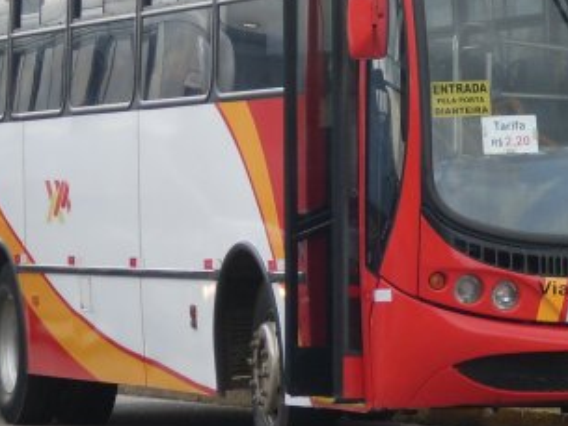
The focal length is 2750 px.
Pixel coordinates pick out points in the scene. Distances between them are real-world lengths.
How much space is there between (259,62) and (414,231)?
78.4 inches

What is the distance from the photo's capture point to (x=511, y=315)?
12896 millimetres

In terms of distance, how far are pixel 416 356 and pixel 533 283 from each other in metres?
0.65

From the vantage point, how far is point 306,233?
1387 centimetres

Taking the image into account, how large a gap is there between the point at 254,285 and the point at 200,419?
4.33 metres

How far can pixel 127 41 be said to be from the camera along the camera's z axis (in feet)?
54.4

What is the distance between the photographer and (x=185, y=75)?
1567 cm

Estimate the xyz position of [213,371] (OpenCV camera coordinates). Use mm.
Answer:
(-392, 879, 15286)

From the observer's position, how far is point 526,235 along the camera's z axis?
42.4 feet

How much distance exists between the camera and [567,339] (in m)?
12.9

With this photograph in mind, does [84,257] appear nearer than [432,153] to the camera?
No

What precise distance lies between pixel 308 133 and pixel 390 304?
1242 millimetres

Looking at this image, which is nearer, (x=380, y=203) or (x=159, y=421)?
(x=380, y=203)

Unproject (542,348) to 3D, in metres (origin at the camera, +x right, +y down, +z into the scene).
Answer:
(1.21, 0.64, 12.84)

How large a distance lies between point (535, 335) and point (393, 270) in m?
0.74

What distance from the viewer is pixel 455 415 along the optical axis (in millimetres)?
17529

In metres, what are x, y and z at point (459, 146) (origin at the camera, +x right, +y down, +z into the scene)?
(0.83, -0.32, 13.00)

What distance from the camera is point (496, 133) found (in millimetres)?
13009

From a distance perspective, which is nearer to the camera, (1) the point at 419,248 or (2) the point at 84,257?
(1) the point at 419,248

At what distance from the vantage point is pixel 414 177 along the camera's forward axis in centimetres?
1296

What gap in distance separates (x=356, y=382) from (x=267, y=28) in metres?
2.15
